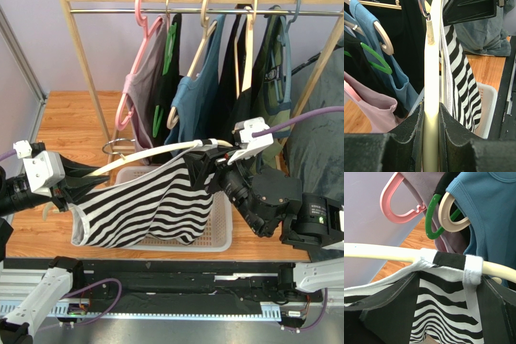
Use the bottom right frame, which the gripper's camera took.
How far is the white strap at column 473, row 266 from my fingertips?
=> 3.7 cm.
